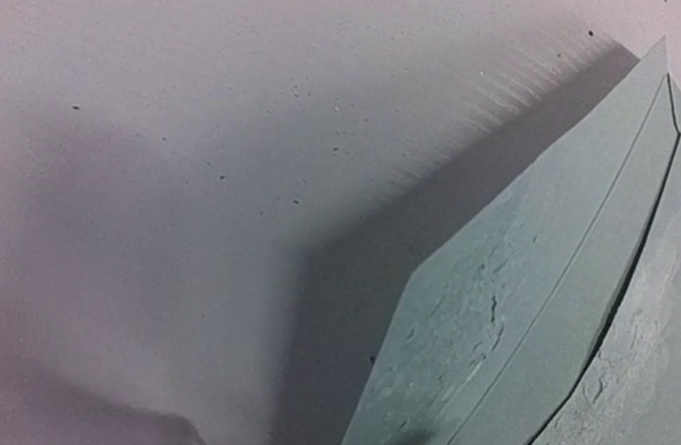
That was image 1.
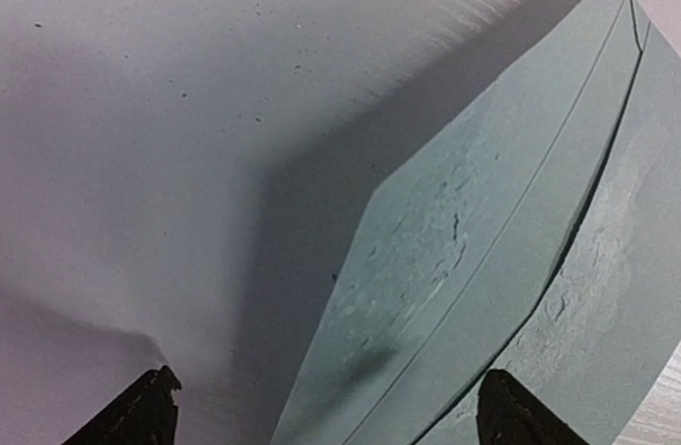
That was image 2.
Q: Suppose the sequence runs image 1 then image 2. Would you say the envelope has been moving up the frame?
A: yes
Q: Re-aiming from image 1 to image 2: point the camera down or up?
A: down
